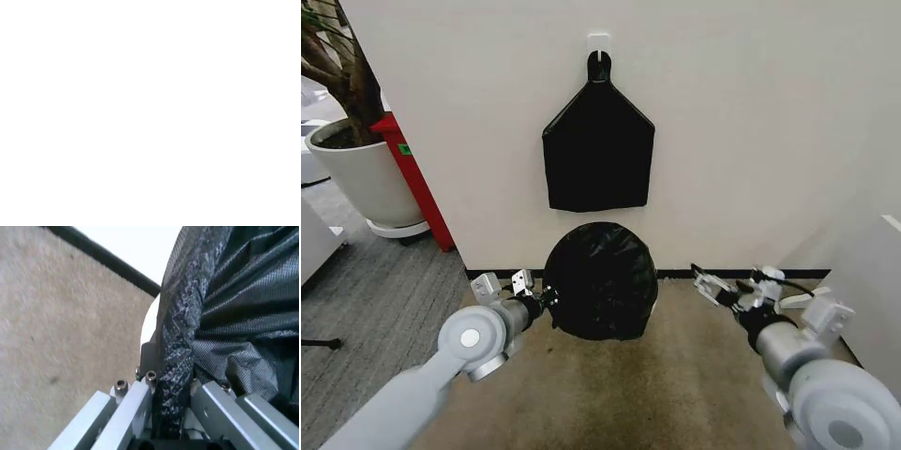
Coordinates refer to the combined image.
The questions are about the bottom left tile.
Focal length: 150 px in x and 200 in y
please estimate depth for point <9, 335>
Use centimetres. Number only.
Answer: 34.0
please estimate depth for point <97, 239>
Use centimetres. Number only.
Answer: 45.4
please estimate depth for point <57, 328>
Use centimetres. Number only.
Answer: 39.9
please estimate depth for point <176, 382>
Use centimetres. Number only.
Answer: 8.4
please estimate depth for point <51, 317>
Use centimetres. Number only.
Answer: 39.7
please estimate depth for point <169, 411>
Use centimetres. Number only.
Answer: 8.5
